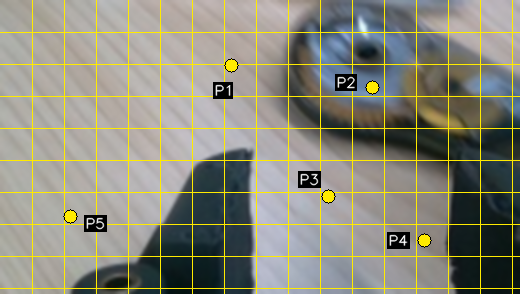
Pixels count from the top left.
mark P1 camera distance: 0.177 m
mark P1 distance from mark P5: 0.069 m
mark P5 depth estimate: 0.141 m
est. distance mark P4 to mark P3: 0.028 m
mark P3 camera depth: 0.145 m
